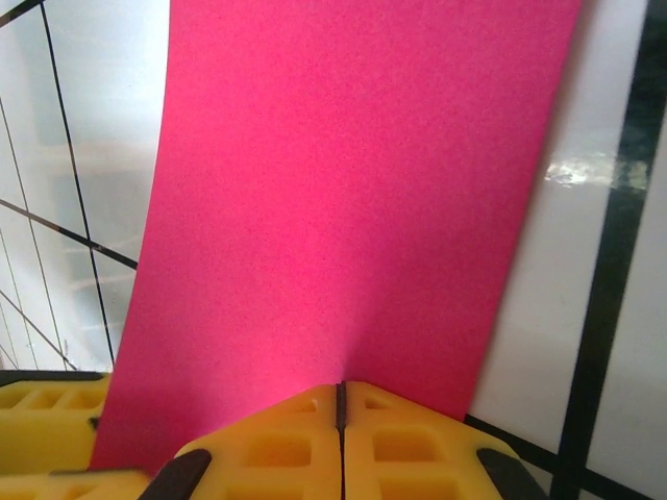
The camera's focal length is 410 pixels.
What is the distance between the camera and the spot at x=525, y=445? around 6.8 cm
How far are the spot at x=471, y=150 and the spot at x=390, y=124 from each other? around 1.5 cm
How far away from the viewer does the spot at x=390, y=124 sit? around 7.1 cm
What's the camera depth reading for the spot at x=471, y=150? around 6.3 cm
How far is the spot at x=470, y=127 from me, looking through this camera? around 6.2 cm
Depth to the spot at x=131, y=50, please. around 12.2 cm
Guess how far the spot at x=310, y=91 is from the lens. around 8.1 cm
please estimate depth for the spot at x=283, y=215 around 9.3 cm
